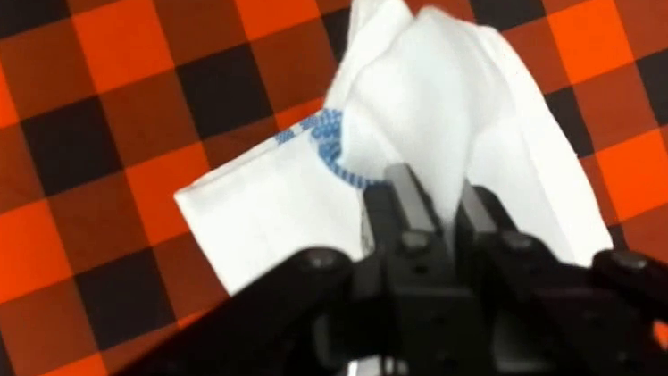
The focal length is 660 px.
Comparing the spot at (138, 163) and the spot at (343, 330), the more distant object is the spot at (138, 163).
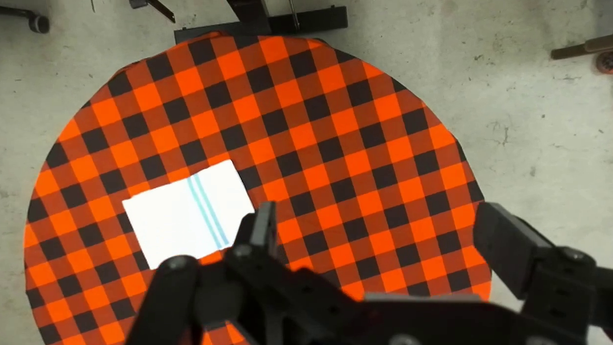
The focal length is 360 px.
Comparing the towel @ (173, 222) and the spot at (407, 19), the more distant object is the spot at (407, 19).
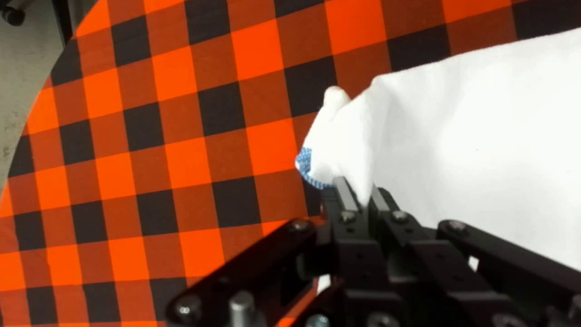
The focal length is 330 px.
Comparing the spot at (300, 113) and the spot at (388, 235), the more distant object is the spot at (300, 113).
